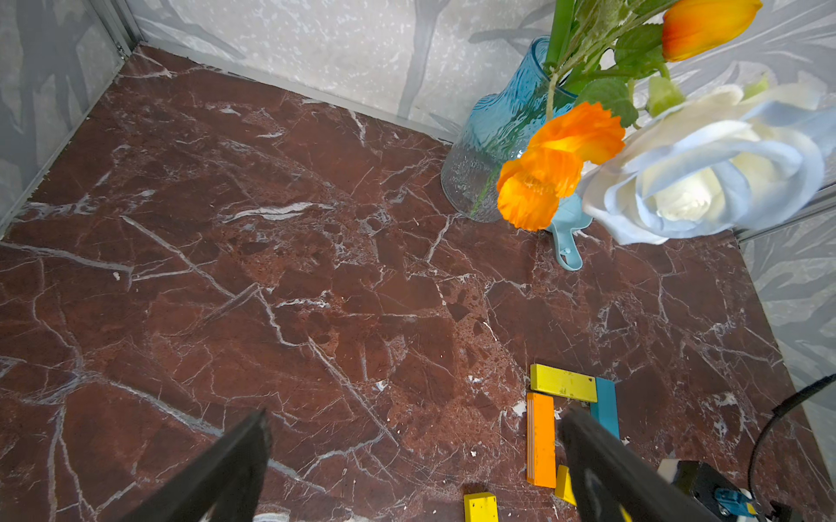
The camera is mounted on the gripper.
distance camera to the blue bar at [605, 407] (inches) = 14.7
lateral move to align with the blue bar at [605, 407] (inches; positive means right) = +9.6
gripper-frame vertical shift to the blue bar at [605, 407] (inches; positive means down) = +9.4
